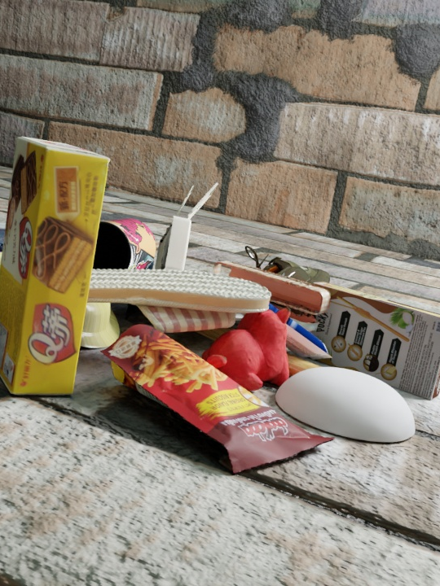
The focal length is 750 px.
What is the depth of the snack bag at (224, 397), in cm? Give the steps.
Opposite edges: (109, 347), (288, 458)
Real span across the line of sight ≈ 20.2 cm
Span in pixels = √((288 − 109)² + (458 − 347)²) = 211 px
Distance from the camera = focal length × real span ÷ span in pixels = 750 × 20.2 ÷ 211 = 71.8 cm
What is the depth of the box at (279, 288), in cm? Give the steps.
Opposite edges: (214, 271), (329, 304)
Real span across the line of sight ≈ 16.3 cm
Span in pixels = √((329 − 214)² + (304 − 271)²) = 120 px
Distance from the camera = focal length × real span ÷ span in pixels = 750 × 16.3 ÷ 120 = 101.9 cm
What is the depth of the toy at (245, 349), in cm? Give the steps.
Opposite edges: (201, 356), (287, 355)
Real span across the line of sight ≈ 9.7 cm
Span in pixels = √((287 − 201)² + (356 − 355)²) = 86 px
Distance from the camera = focal length × real span ÷ span in pixels = 750 × 9.7 ÷ 86 = 84.6 cm
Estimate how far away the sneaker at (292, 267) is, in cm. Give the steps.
Opposite edges: (247, 254), (329, 282)
Real span across the line of sight ≈ 13.5 cm
Span in pixels = √((329 − 247)² + (282 − 254)²) = 87 px
Distance from the camera = focal length × real span ÷ span in pixels = 750 × 13.5 ÷ 87 = 116.4 cm
